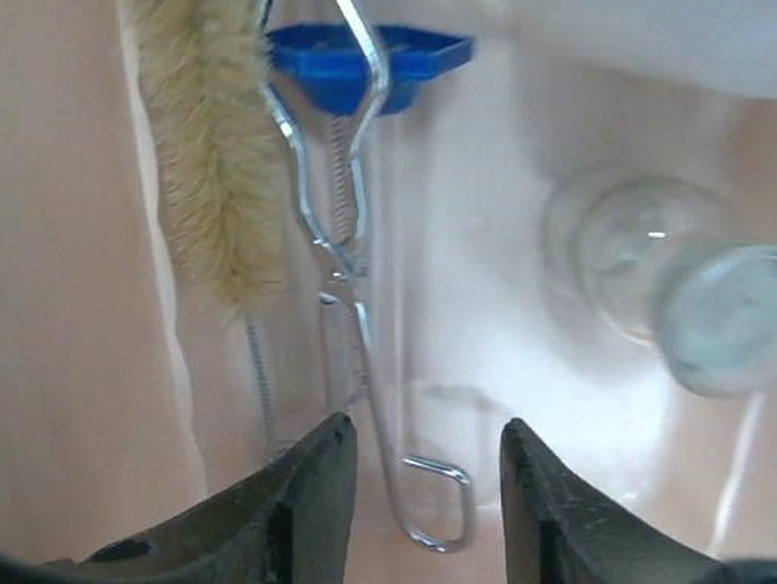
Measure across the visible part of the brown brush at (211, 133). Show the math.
Real span ≈ 2.7 cm
Endpoints: (155, 140), (272, 127)
Span in the image = √((272 - 155)² + (140 - 127)²) = 118 px
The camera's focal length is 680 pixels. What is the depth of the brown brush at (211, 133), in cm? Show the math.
Distance from the camera = focal length · real span / span in the image = 680 · 2.7 / 118 = 15.6 cm
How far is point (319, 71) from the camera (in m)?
0.15
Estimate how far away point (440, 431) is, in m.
0.25
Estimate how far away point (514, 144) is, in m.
0.21
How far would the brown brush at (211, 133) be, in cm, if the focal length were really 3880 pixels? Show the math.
Distance from the camera = focal length · real span / span in the image = 3880 · 2.7 / 118 = 88.8 cm
